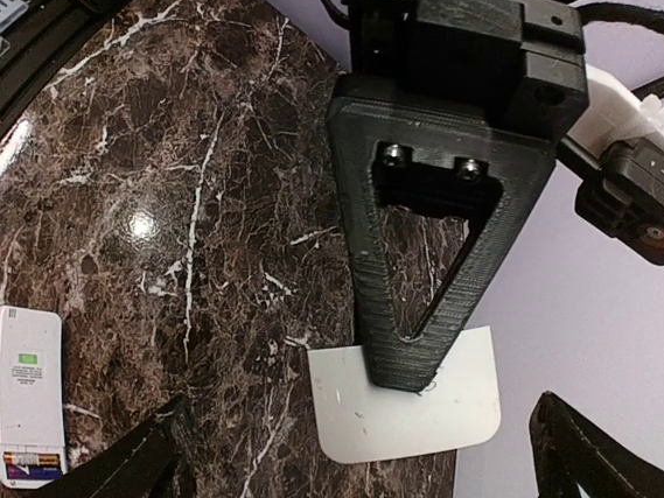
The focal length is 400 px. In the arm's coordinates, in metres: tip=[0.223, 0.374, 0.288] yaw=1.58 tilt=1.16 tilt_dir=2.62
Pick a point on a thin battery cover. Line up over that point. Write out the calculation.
Thin battery cover: pixel (467, 406)
Where the gripper would land: (334, 420)
Offset right in the picture ≈ 0.025 m
Offset up in the picture ≈ 0.003 m
Picture right, in the arm's axes = (cos(yaw), sin(yaw)) = (cos(1.58), sin(1.58)) = (-0.009, 1.000)
Picture up, in the arm's axes = (-sin(yaw), cos(yaw)) = (-1.000, -0.009)
Move = offset right * picture right + offset up * picture up = 0.025 * (-0.009, 1.000) + 0.003 * (-1.000, -0.009) = (-0.003, 0.025) m
Goal = tip + move = (0.223, 0.374) + (-0.003, 0.025) = (0.220, 0.399) m
Distance to move = sqrt((-0.003)^2 + 0.025^2) = 0.025 m
Already lined up (within 0.02 m)? 0.025 >= 0.02, so no
